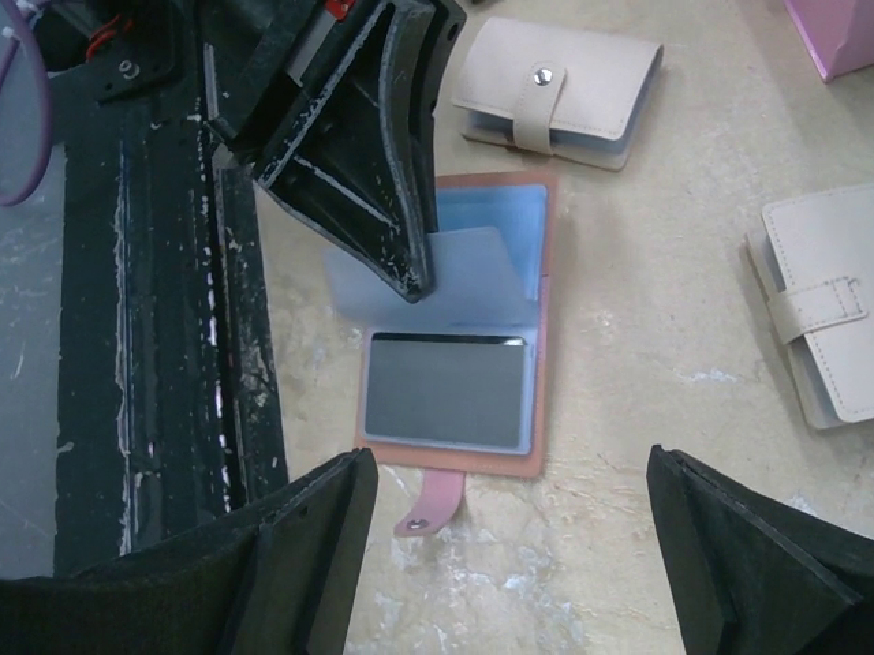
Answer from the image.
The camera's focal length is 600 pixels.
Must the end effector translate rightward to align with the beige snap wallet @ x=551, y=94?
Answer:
Yes.
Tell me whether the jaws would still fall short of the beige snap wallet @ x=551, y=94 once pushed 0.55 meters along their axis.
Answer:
No.
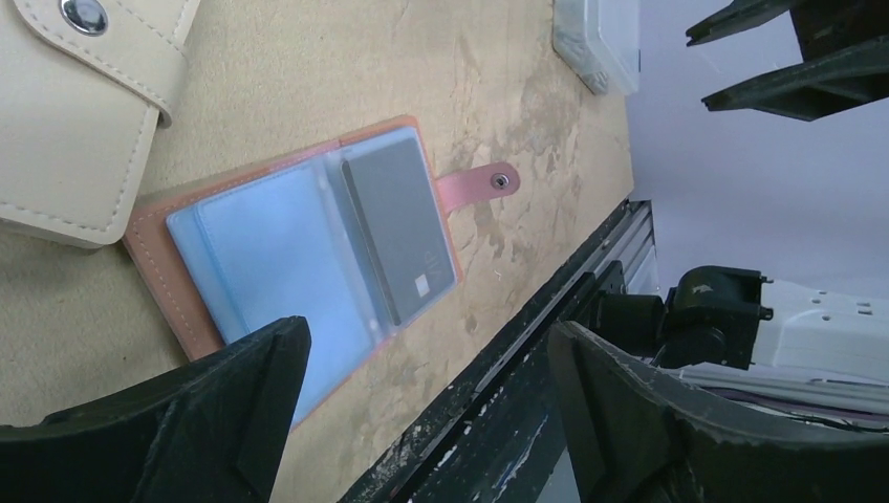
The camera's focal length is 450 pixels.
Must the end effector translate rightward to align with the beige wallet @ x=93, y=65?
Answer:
No.
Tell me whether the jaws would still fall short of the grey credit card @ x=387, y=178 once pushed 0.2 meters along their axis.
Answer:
No.
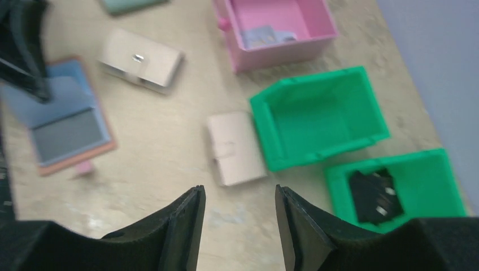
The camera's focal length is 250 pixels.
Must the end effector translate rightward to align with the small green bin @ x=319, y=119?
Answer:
Yes.
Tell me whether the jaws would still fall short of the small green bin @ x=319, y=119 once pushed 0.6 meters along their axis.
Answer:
No.
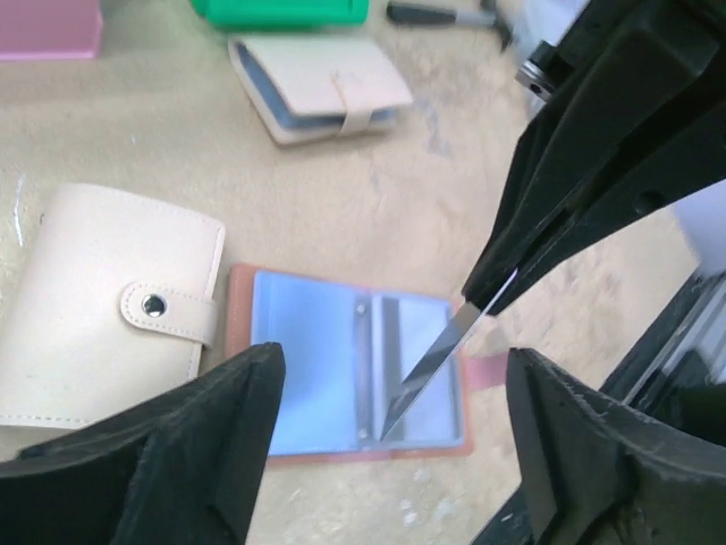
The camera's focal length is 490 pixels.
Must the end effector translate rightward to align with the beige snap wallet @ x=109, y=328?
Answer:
No.
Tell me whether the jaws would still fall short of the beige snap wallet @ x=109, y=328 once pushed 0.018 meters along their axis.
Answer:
Yes.
